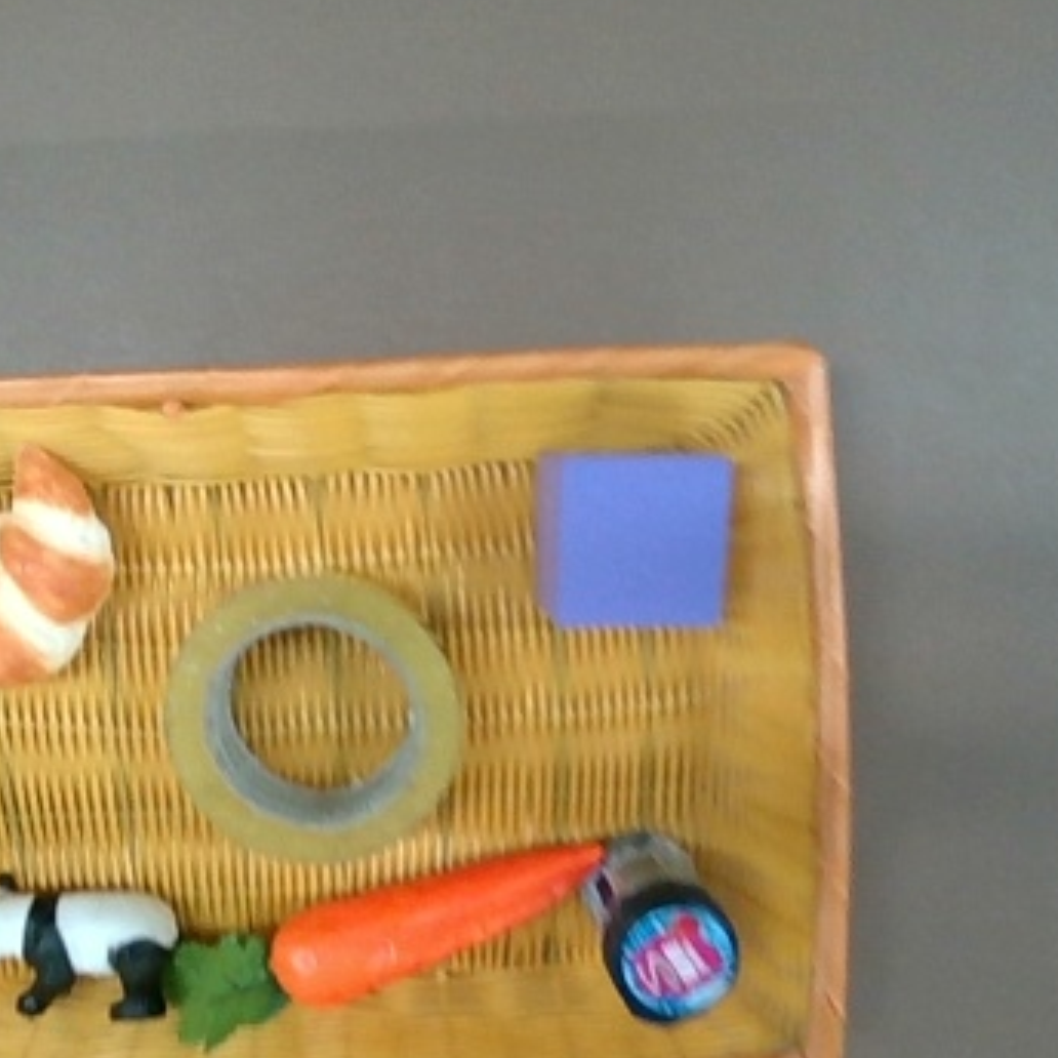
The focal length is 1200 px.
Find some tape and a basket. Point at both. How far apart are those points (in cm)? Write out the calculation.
Tape: pixel (287, 819), depth ≈ 46.2 cm
Basket: pixel (385, 472), depth ≈ 47.7 cm
Difference across the image ≈ 14.2 cm
Depth difference = 47.7 − 46.2 = 1.5 cm
Distance = √(difference across the image² + depth difference²) = √(14.2² + 1.5²) = 14.3 cm
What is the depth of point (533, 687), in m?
0.495
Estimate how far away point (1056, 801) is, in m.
0.511
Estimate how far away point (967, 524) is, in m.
0.489
